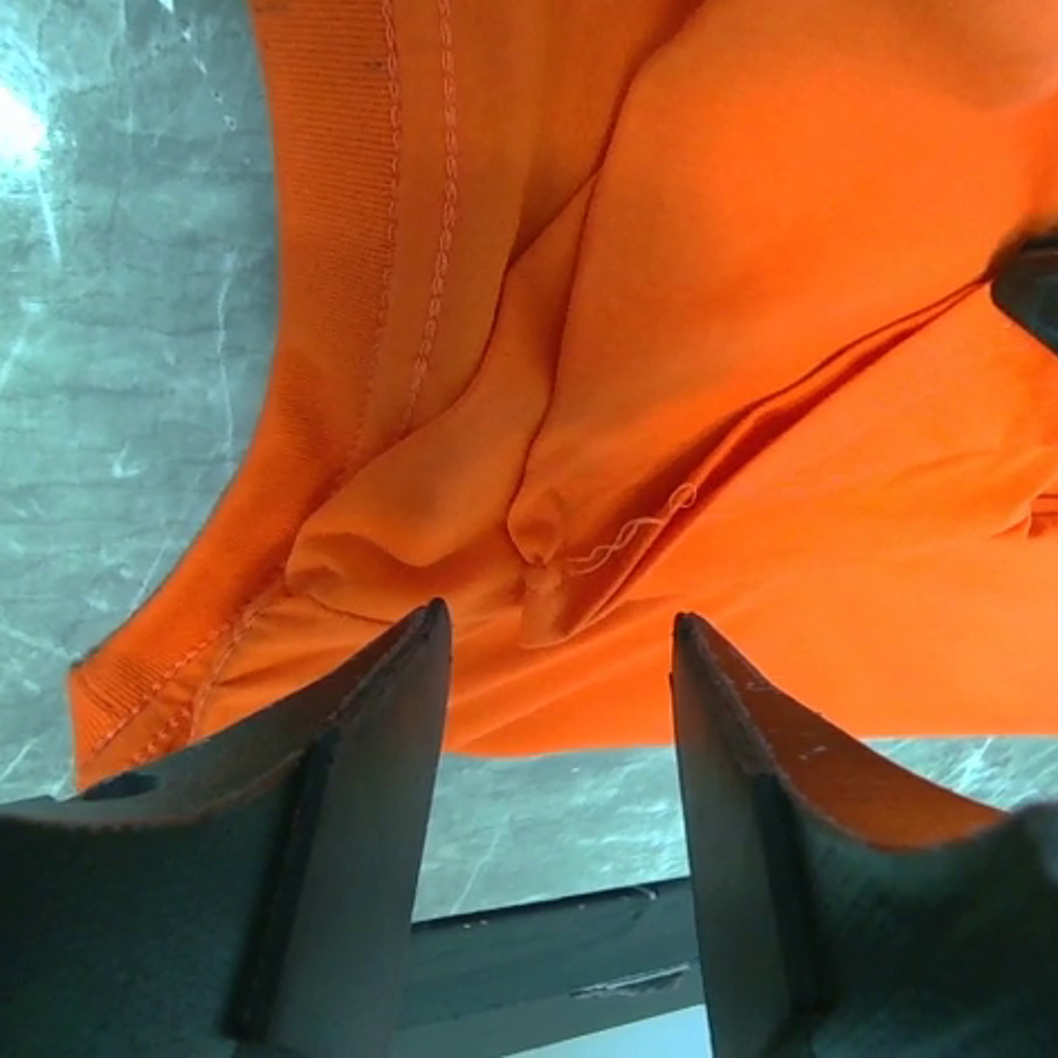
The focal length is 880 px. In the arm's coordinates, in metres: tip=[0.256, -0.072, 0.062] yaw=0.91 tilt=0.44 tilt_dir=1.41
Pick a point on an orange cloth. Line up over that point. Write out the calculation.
Orange cloth: pixel (645, 344)
Going straight down, the gripper lands at: (493, 499)
Error right in the image ~ 0.032 m
Error up in the image ~ 0.029 m
Image right, in the arm's axes = (cos(yaw), sin(yaw)) = (cos(0.91), sin(0.91)) = (0.614, 0.790)
Image up, in the arm's axes = (-sin(yaw), cos(yaw)) = (-0.790, 0.614)
Move = error right * image right + error up * image up = 0.032 * (0.614, 0.790) + 0.029 * (-0.790, 0.614) = (-0.003, 0.043) m
Target = tip + move = (0.256, -0.072) + (-0.003, 0.043) = (0.253, -0.029) m
Distance to move = sqrt((-0.003)**2 + 0.043**2) = 0.043 m
Lined up before the move (within 0.02 m)? 0.043 >= 0.02, so no
